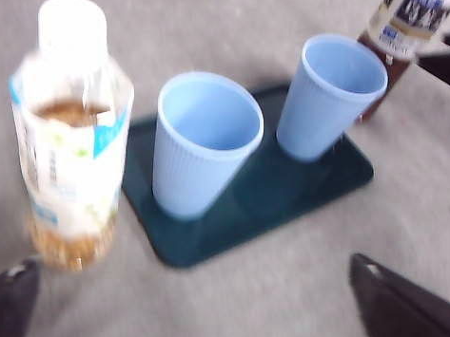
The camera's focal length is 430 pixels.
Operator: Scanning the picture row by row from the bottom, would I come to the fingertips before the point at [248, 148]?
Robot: Yes
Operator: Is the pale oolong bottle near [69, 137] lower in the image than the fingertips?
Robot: No
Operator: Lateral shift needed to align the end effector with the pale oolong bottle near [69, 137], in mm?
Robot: Left by 64 mm
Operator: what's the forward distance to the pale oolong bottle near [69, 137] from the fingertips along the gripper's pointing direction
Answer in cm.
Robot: 10.2 cm
